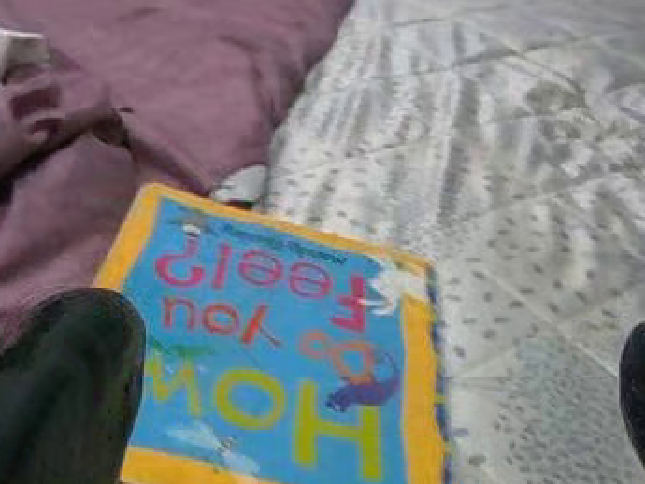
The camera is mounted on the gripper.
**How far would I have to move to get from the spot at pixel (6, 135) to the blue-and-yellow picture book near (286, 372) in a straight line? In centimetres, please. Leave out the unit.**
16.5

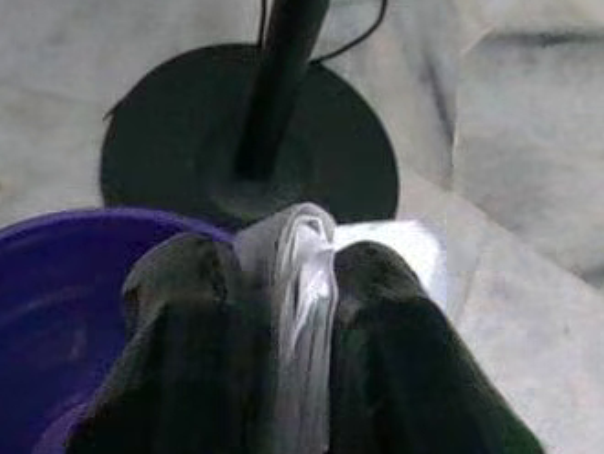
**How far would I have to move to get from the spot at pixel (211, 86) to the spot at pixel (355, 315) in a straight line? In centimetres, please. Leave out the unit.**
70.3

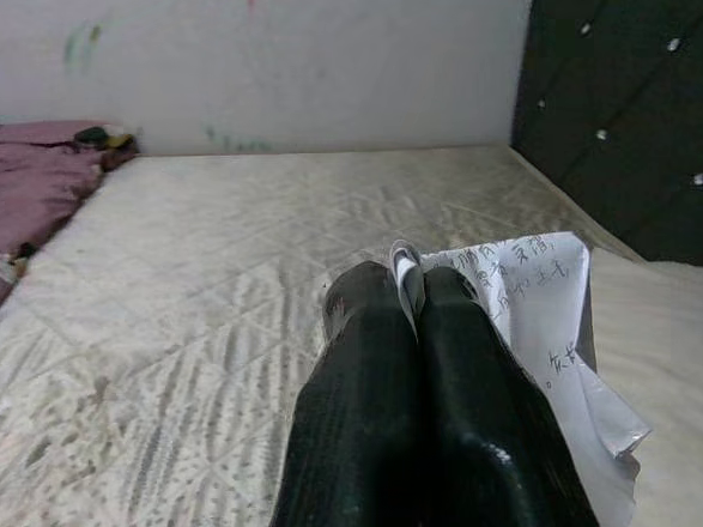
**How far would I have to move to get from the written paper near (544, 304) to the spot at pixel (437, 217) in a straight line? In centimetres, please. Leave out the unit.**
90.2

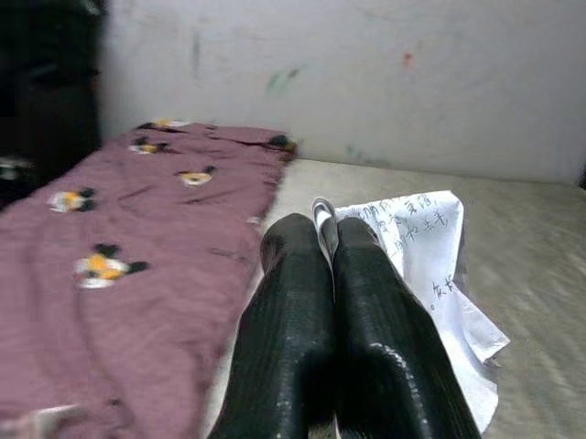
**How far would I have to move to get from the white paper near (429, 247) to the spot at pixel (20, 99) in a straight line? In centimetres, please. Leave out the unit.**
123.2

